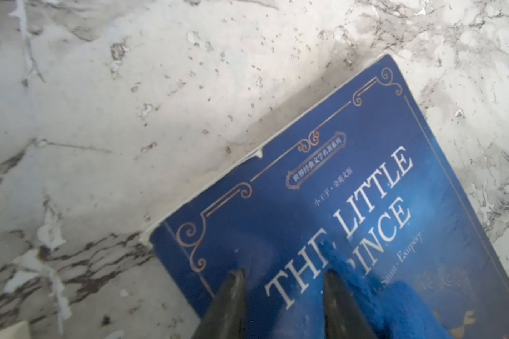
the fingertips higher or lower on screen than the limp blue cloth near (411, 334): Higher
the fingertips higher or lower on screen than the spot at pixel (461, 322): Higher
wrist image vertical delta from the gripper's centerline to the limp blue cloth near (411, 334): Down 0.025 m
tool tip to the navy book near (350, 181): 0.050 m
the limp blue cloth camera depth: 0.102 m
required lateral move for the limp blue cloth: Right
